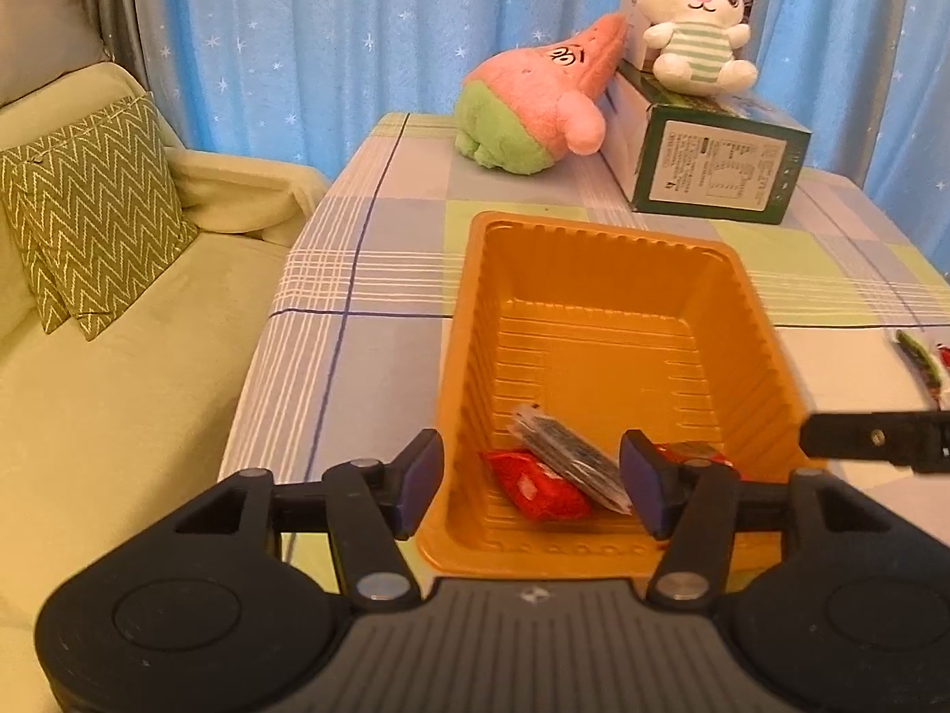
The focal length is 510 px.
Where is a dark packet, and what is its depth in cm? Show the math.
Pixel: (571, 456)
Edge pixels: (561, 477), (587, 441)
Span in the image = sqrt((587 - 561)^2 + (477 - 441)^2) = 44 px
Actual span: about 2.5 cm
Depth = focal length * actual span / span in the image = 510 * 2.5 / 44 = 29.0 cm
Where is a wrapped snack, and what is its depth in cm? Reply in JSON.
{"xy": [539, 489], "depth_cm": 26.0}
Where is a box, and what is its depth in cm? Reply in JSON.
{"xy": [710, 171], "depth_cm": 52.5}
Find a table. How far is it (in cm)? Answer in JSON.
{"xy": [357, 265], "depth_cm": 42.4}
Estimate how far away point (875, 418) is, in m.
0.154
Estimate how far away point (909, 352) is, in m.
0.420
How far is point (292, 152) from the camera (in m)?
1.074
